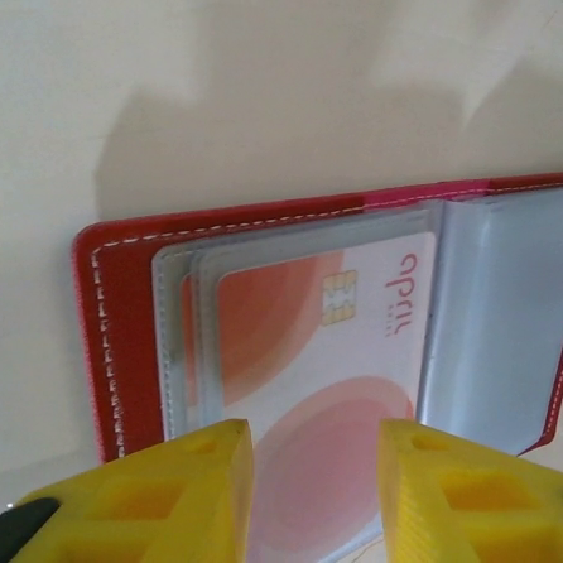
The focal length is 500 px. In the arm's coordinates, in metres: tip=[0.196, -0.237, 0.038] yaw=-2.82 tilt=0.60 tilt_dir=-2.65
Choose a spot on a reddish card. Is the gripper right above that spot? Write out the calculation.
Reddish card: at (318, 349)
Spot straight below the gripper: (276, 405)
Error right in the picture ≈ 0.011 m
Error up in the picture ≈ 0.010 m
Picture right, in the arm's axes = (cos(yaw), sin(yaw)) = (cos(-2.82), sin(-2.82)) = (-0.949, -0.316)
Picture up, in the arm's axes = (-sin(yaw), cos(yaw)) = (0.316, -0.949)
Move = error right · picture right + error up · picture up = 0.011 · (-0.949, -0.316) + 0.010 · (0.316, -0.949) = (-0.007, -0.013) m
Target = tip + move = (0.196, -0.237) + (-0.007, -0.013) = (0.189, -0.250) m
Distance to move = √((-0.007)² + (-0.013)²) = 0.015 m
Lined up (within 0.02 m)? 0.015 < 0.02, so yes
